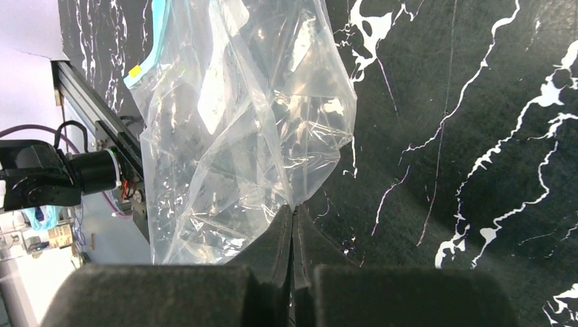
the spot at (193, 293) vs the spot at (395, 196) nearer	The spot at (193, 293).
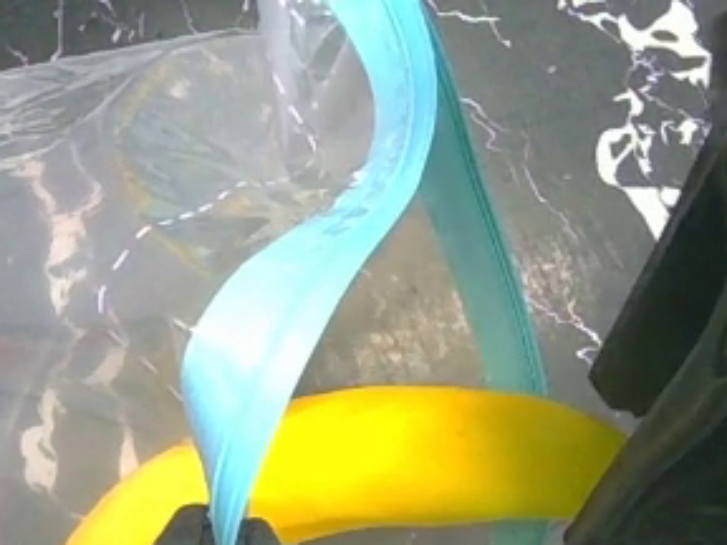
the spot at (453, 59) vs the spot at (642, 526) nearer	The spot at (642, 526).
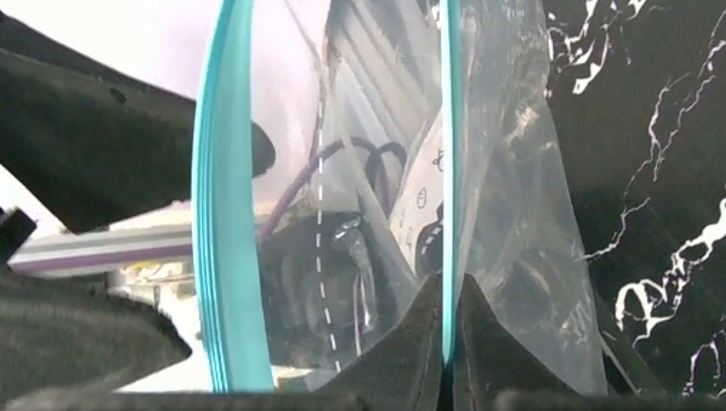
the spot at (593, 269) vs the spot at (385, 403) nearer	The spot at (385, 403).
